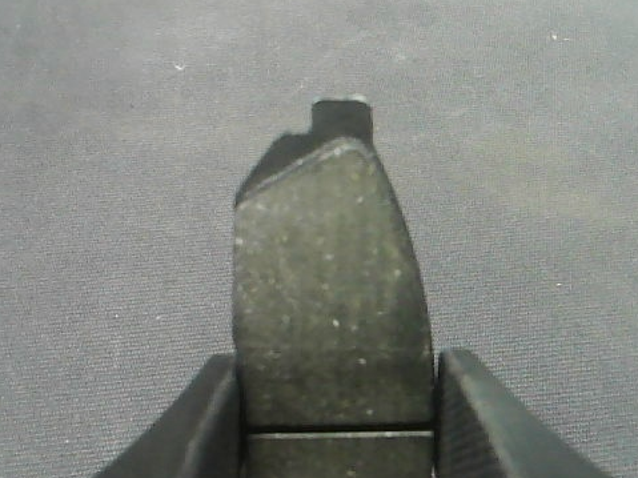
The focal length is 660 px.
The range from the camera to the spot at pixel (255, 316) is 0.111 m.
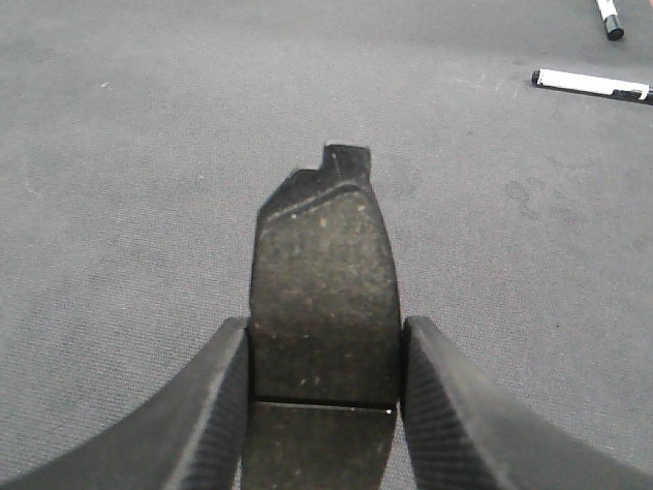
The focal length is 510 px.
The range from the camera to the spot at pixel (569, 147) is 0.459 m.
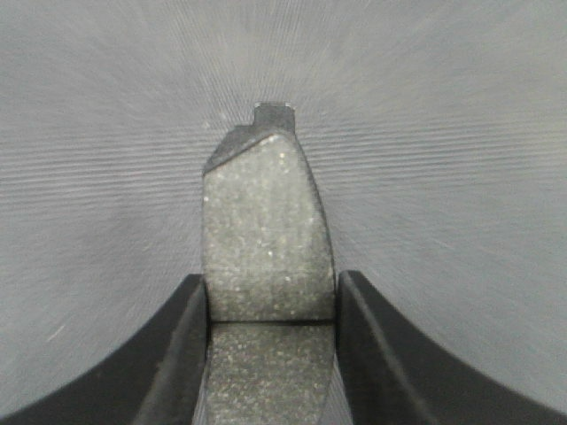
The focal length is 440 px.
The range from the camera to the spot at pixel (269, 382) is 0.111 m.
